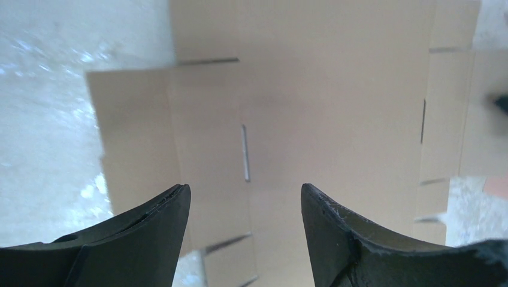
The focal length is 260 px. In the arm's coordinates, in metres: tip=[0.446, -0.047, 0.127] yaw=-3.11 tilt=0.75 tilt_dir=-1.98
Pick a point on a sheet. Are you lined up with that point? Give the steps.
Sheet: at (336, 114)
Where the gripper would land, going straight down: (207, 154)
Gap right in the image ≈ 0.148 m
Gap up in the image ≈ 0.036 m
Image right, in the arm's axes = (cos(yaw), sin(yaw)) = (cos(-3.11), sin(-3.11)) = (-1.000, -0.032)
Image up, in the arm's axes = (-sin(yaw), cos(yaw)) = (0.032, -1.000)
Move = gap right * image right + gap up * image up = 0.148 * (-1.000, -0.032) + 0.036 * (0.032, -1.000) = (-0.147, -0.041) m
New position = tip + move = (0.446, -0.047) + (-0.147, -0.041) = (0.299, -0.088) m
Length of the move = sqrt((-0.147)^2 + (-0.041)^2) = 0.153 m
Lined up (within 0.02 m)? 0.153 >= 0.02, so no
